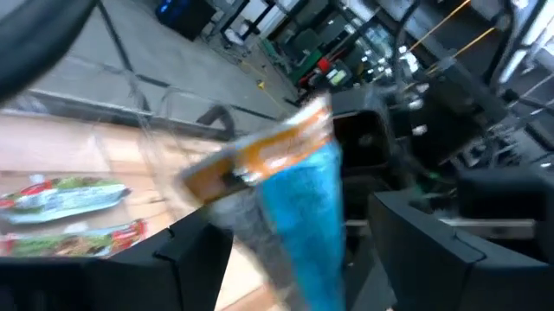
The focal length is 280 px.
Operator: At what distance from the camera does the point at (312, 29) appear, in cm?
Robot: I'd estimate 516.1cm.
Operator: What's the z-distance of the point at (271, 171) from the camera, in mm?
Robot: 71mm.
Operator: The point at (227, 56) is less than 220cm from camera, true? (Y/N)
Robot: N
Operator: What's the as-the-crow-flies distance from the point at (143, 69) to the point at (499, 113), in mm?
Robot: Looks like 2558mm.
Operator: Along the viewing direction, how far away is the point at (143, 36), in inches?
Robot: Its depth is about 103.4in.
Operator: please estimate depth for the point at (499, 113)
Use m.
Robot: It's roughly 0.197m from the lens.
